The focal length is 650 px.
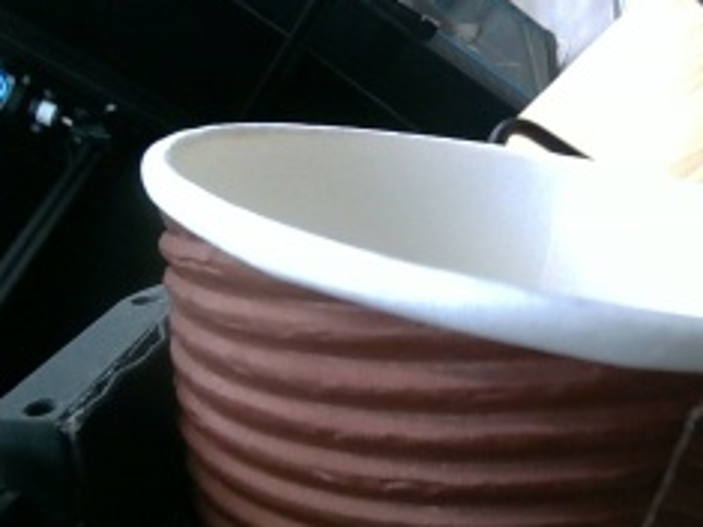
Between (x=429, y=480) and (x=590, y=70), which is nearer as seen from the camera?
(x=429, y=480)

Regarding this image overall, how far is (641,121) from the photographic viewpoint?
373 mm

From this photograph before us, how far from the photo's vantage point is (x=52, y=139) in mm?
1355

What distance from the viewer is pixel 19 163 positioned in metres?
1.355

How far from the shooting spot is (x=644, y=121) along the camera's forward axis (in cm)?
36.9

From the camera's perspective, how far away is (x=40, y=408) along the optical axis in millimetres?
67

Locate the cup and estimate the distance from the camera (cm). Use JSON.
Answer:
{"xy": [510, 453], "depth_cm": 5.2}

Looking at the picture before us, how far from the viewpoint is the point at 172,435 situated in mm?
80

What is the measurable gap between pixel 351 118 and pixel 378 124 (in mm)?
61

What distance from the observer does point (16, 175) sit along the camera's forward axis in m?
1.359

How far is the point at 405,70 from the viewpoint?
4.853ft

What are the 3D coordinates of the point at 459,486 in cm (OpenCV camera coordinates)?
(0.9, 1.9, 5.4)

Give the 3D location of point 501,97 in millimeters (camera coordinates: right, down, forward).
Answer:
(363, -401, 1540)

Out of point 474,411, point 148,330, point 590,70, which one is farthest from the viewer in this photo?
point 590,70

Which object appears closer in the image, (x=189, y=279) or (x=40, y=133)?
(x=189, y=279)

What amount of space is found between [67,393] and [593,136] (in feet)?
1.336

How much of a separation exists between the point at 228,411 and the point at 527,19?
7.013ft
